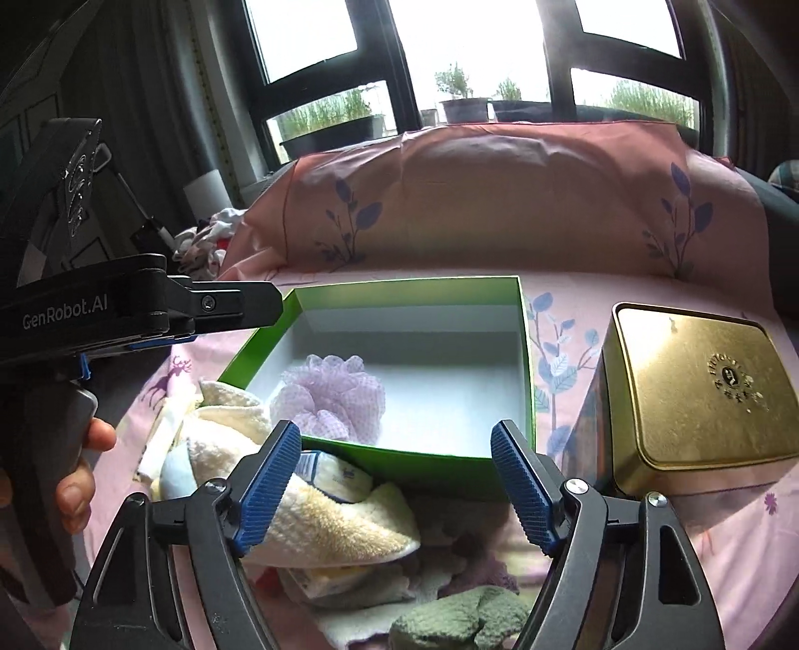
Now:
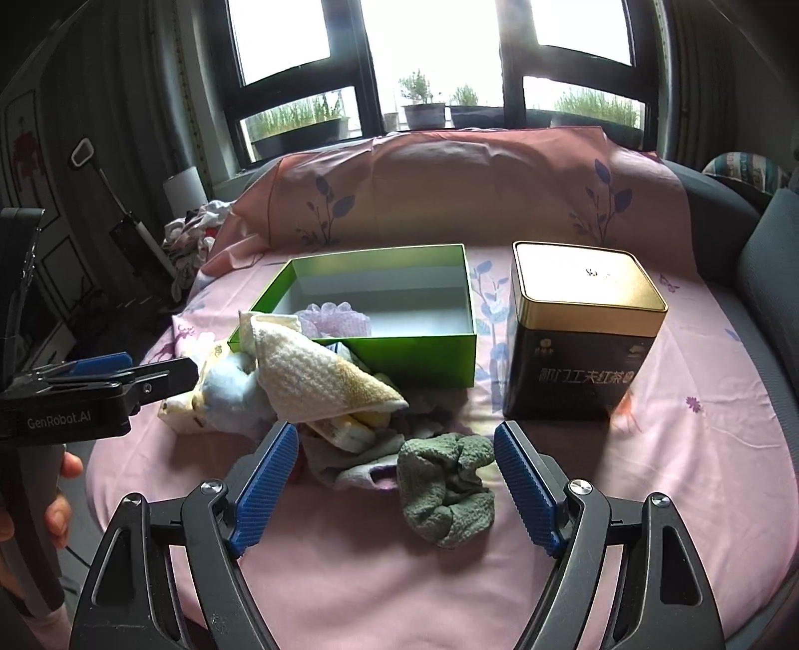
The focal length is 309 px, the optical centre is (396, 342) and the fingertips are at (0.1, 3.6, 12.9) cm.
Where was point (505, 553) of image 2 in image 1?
out of view
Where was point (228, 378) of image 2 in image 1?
[185, 475]
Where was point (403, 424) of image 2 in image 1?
[411, 560]
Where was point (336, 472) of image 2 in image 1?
[315, 610]
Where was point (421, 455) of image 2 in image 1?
[421, 638]
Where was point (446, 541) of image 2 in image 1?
out of view
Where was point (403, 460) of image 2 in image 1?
[397, 635]
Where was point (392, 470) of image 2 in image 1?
[381, 638]
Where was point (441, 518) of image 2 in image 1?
out of view
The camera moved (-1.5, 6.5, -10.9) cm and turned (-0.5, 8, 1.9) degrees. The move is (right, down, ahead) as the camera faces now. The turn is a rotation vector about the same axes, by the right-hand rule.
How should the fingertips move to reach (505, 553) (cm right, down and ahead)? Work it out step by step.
Same point in image 1: out of view, so can't triangulate
Estimated depth ≈ 18.8 cm
Right of the camera ≈ 8.4 cm
Down from the camera ≈ 16.4 cm
Offset = (right, down, depth) − fingertips = (8.4, 16.4, 18.8) − (0.1, 3.6, 12.9) = (8.3, 12.8, 5.9) cm
Would the fingertips close on that exact spot? no
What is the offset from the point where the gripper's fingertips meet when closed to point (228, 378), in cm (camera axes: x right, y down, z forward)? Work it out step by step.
Same point in image 1: (185, 475)
Lens distortion: too large to triangulate
Estimated depth ≈ 25.2 cm
Right of the camera ≈ -15.4 cm
Down from the camera ≈ 3.3 cm
Offset = (right, down, depth) − fingertips = (-15.4, 3.3, 25.2) − (0.1, 3.6, 12.9) = (-15.5, -0.3, 12.3) cm
Would the fingertips close on that exact spot? no
